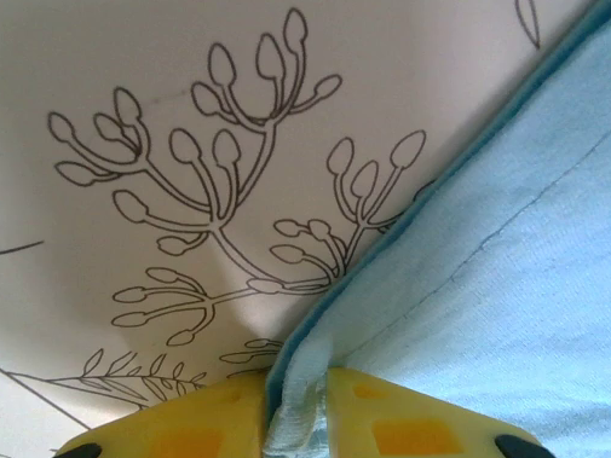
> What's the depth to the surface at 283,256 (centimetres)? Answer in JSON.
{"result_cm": 7.2}
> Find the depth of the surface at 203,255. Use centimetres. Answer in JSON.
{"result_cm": 6.9}
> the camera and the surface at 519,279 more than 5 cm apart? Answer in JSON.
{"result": true}
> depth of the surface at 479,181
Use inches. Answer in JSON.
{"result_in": 2.8}
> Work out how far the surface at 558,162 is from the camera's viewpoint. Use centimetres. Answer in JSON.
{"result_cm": 7.2}
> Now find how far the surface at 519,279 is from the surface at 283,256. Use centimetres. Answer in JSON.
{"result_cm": 4.5}
